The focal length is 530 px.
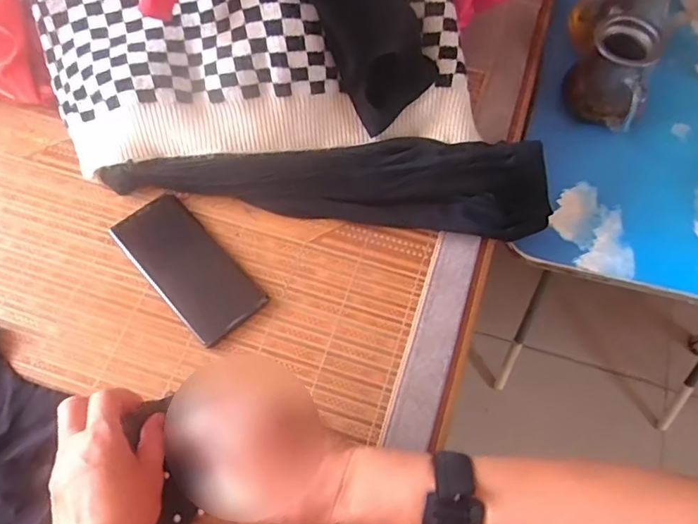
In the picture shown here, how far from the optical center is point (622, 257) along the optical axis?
555 millimetres

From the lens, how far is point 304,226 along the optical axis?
1.743 ft

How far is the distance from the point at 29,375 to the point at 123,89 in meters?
0.280

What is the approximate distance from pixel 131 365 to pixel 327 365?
0.565ft

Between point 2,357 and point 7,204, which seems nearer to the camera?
point 2,357

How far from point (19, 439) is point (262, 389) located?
0.227m

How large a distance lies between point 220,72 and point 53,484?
395mm

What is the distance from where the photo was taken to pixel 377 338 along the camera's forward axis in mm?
471

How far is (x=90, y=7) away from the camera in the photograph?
1.826ft

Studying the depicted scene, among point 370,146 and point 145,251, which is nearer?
point 145,251

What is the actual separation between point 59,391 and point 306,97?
35.5cm

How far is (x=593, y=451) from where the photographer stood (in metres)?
1.180

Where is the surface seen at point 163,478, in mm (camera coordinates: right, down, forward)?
(-139, 163, 388)

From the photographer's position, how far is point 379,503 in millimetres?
320

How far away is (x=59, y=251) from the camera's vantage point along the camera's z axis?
518mm

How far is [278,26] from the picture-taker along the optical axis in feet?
1.671

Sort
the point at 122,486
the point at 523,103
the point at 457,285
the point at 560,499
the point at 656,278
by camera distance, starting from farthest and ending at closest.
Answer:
the point at 656,278 → the point at 523,103 → the point at 457,285 → the point at 122,486 → the point at 560,499

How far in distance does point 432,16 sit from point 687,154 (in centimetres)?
35.6

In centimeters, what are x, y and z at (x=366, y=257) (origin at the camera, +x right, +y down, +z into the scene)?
(1.8, -0.4, 51.3)

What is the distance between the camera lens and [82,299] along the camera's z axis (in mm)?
495

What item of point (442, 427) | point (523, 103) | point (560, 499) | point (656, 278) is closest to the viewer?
point (560, 499)

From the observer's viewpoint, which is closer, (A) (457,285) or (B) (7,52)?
(A) (457,285)

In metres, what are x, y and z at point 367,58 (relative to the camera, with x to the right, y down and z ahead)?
(0.018, -0.193, 0.523)
